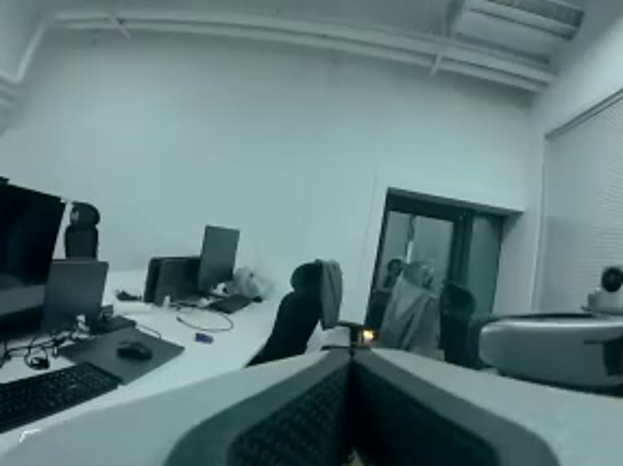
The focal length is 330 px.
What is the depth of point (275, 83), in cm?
280.9
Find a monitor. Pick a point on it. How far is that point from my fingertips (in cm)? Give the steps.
Where the fingertips would meet: pixel (372, 341), depth ≈ 11.0 cm
Monitor: pixel (221, 242), depth ≈ 198.8 cm
Ahead = object depth - fingertip depth = 198.8 - 11.0 = 187.8 cm
Right of the fingertips ≈ -82.1 cm
Down from the fingertips ≈ 27.7 cm
Distance = sqrt(ahead^2 + right^2 + down^2) = sqrt(187.8^2 + (-82.1)^2 + 27.7^2) = 206.8 cm
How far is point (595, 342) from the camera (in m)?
0.128
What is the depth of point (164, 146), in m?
2.668
